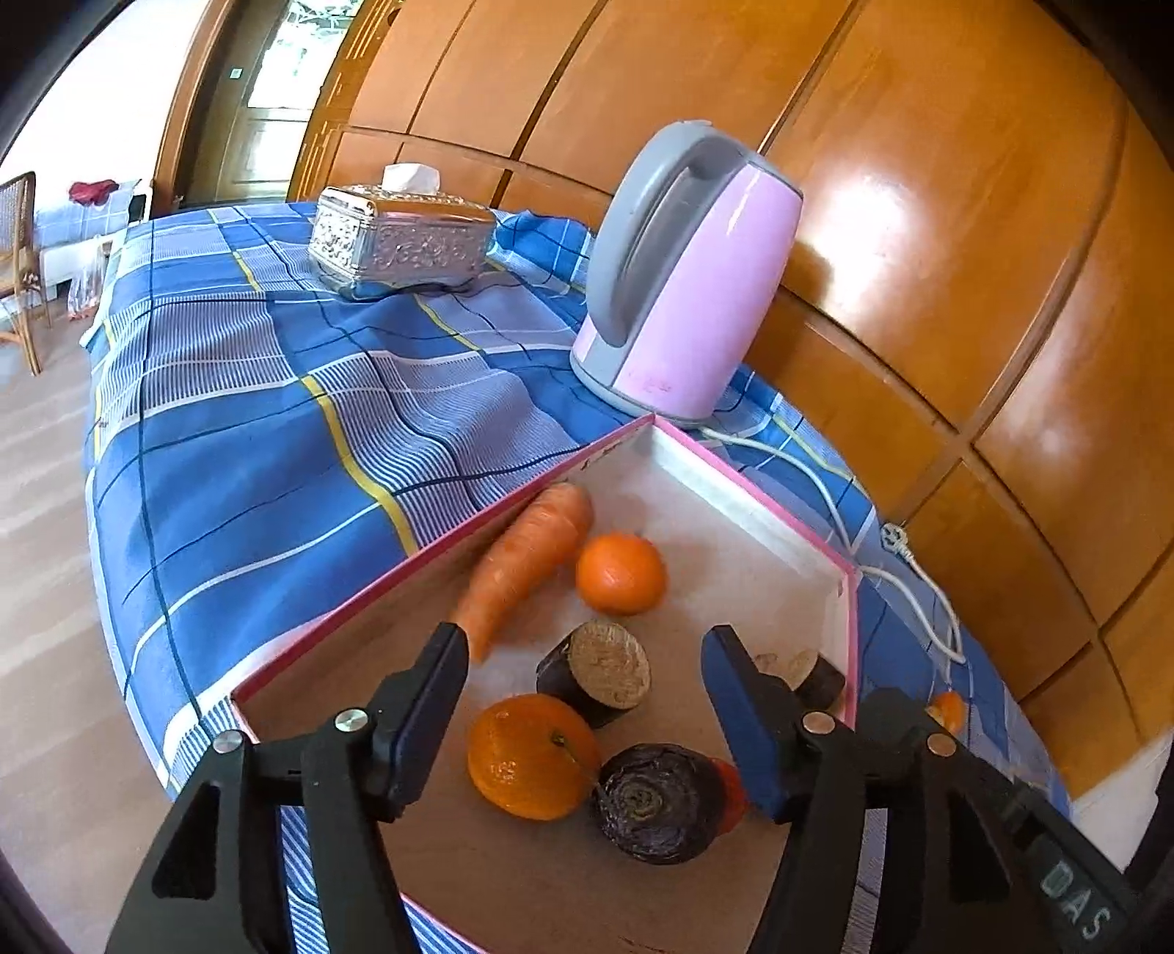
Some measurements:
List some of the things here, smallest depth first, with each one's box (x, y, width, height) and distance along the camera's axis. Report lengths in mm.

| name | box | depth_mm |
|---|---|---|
| orange fruit | [467, 693, 135, 128] | 108 |
| cut eggplant piece | [591, 743, 135, 122] | 112 |
| red tomato | [711, 758, 38, 77] | 126 |
| cut eggplant piece | [536, 620, 114, 109] | 143 |
| orange fruit | [576, 532, 92, 84] | 174 |
| cut eggplant piece | [781, 649, 65, 61] | 181 |
| orange carrot | [452, 483, 142, 180] | 181 |
| pink electric kettle | [571, 120, 231, 304] | 279 |
| silver tissue box | [308, 185, 188, 115] | 308 |
| white power cord | [699, 427, 267, 237] | 440 |

